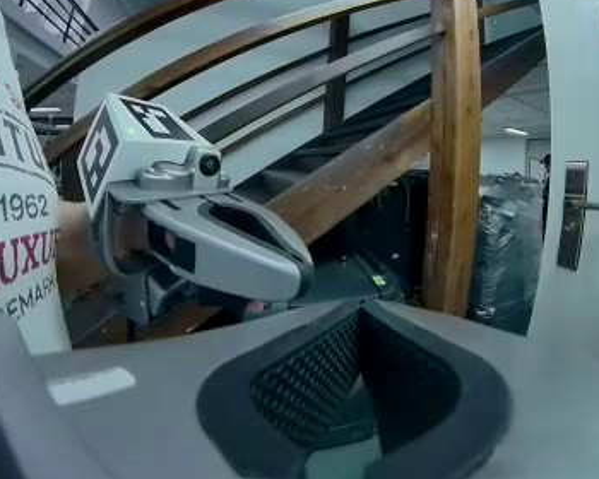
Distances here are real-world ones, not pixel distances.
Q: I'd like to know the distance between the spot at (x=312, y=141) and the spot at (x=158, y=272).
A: Roughly 194 centimeters.
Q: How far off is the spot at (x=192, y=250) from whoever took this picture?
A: About 15 centimeters.
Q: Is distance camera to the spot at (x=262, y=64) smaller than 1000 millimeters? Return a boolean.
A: False
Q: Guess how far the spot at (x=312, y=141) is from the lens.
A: Around 196 centimeters.
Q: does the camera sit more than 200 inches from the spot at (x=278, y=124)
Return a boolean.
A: False
